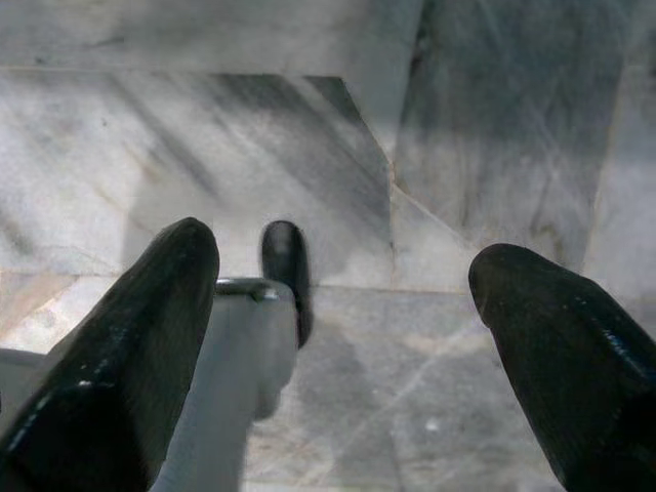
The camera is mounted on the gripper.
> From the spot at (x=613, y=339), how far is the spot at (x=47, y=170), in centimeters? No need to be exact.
75 cm
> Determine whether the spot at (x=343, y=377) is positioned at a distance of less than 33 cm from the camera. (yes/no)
No
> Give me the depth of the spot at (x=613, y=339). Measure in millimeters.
62 mm
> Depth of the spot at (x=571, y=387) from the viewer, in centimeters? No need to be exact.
7 cm
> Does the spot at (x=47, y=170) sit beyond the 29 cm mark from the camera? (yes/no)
Yes
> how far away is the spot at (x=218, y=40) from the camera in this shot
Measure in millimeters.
622 mm
